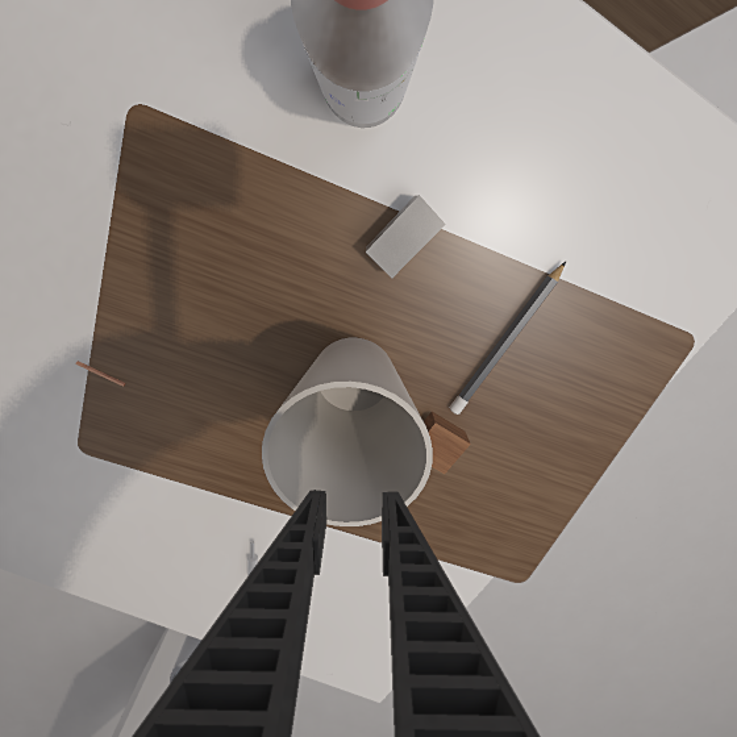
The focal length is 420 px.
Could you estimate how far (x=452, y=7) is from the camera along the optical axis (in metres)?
0.231

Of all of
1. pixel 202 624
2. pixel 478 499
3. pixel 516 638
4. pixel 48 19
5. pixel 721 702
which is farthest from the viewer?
pixel 721 702

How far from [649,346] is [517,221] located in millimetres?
138

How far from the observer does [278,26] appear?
0.234 m

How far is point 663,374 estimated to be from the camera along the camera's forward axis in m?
0.313

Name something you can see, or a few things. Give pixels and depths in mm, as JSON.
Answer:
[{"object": "block", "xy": [445, 441], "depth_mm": 312}, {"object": "bottle", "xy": [362, 53], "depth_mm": 142}, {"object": "cup", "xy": [348, 436], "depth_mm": 291}, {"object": "plug", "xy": [252, 558], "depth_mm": 371}, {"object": "pencil", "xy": [507, 340], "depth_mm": 293}]

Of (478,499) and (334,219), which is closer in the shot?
(334,219)

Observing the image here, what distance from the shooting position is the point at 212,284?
0.941 feet

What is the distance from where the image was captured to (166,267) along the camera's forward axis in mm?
283

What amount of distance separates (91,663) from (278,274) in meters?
1.944

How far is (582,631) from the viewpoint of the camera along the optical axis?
147.1 centimetres

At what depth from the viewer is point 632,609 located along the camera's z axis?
1.433 metres

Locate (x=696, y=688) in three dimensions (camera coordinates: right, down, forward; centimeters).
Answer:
(125.6, 122.6, 159.1)

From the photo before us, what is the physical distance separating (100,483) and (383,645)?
0.312 m

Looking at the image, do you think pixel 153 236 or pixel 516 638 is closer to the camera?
pixel 153 236

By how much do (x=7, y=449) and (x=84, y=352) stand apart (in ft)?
0.387

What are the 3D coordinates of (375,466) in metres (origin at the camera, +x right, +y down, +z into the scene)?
(0.005, 0.061, 0.259)

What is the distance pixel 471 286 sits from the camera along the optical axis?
0.288 metres
